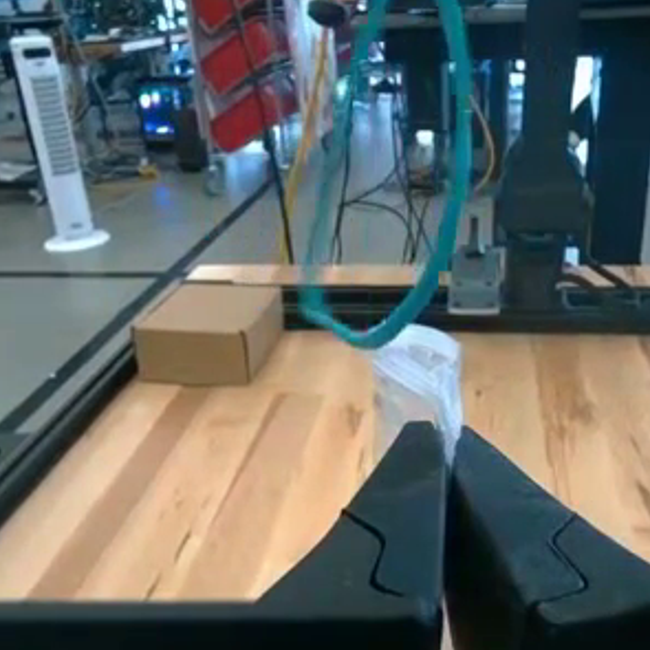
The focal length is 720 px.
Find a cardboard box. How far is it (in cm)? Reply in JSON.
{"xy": [208, 333], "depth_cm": 60.8}
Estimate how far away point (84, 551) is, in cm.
44.3
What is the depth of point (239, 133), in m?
3.717
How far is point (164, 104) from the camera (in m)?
4.135
